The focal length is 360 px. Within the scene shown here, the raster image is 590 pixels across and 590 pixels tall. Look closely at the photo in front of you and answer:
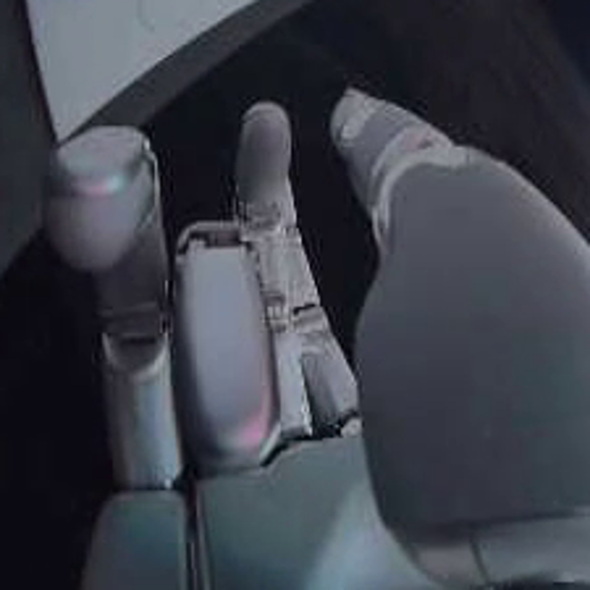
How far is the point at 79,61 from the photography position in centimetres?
14.9

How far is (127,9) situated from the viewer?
0.496 ft

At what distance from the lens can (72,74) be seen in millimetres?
151

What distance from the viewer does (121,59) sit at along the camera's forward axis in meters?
0.179

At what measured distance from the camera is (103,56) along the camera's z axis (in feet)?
0.535
